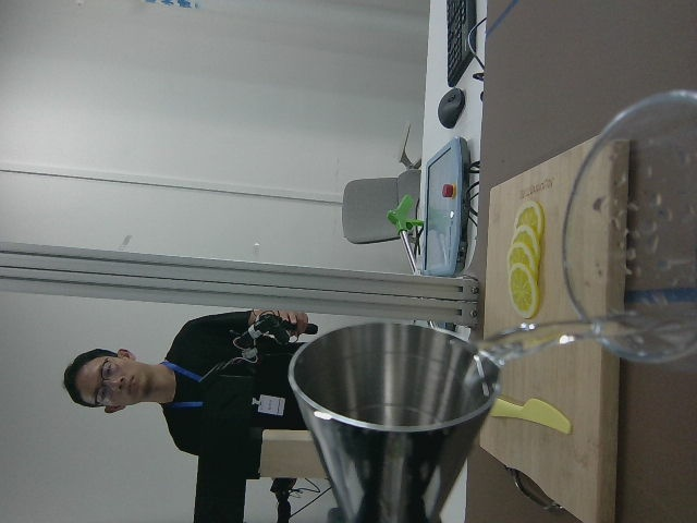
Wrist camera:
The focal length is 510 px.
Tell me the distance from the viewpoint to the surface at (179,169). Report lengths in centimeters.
256.4 centimeters
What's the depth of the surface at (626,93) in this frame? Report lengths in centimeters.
42.7 centimeters
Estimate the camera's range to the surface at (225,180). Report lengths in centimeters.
259.0 centimeters
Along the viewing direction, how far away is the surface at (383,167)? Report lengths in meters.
2.716 meters
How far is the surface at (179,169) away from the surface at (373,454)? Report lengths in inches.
102.6 inches
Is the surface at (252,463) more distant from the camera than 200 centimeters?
no
